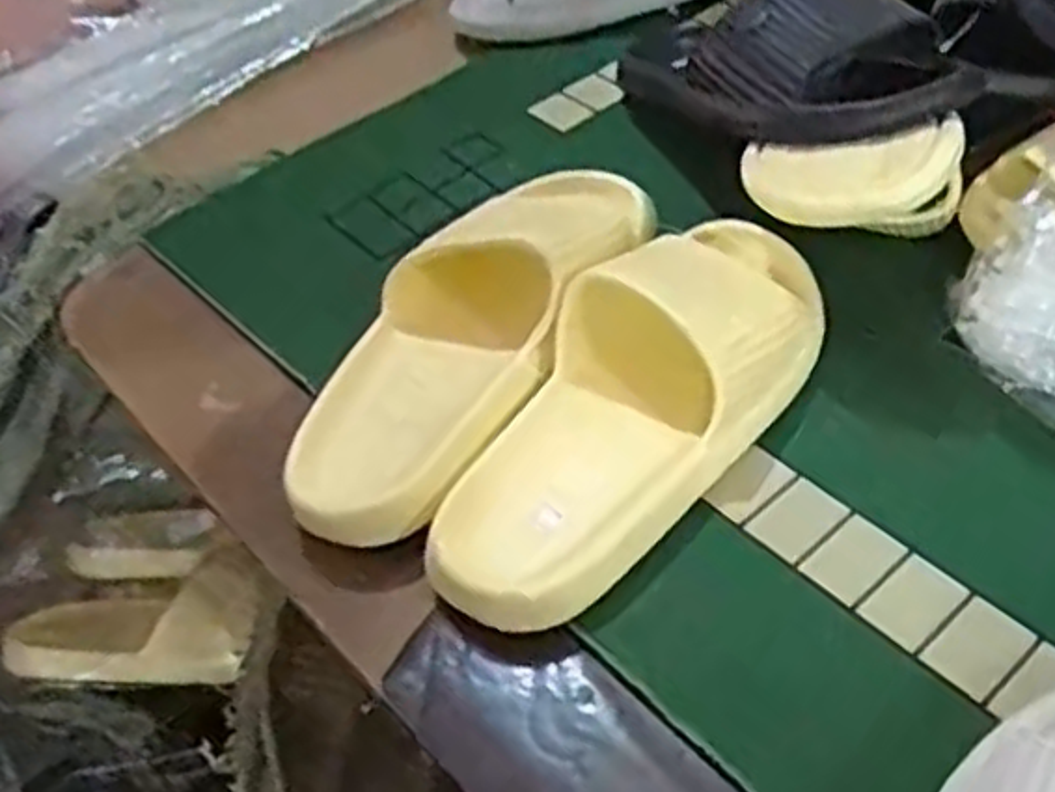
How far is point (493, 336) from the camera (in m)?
0.509
